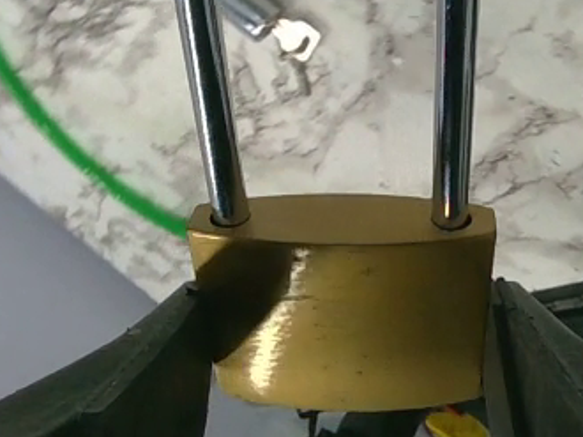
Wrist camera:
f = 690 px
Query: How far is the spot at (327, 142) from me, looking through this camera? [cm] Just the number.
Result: 42.3
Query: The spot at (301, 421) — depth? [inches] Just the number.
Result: 32.3
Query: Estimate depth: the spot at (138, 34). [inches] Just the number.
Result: 17.3
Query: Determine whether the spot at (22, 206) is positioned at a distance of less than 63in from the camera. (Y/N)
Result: Y
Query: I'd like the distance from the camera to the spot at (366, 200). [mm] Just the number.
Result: 135
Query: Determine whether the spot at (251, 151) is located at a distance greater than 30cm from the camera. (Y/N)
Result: Y
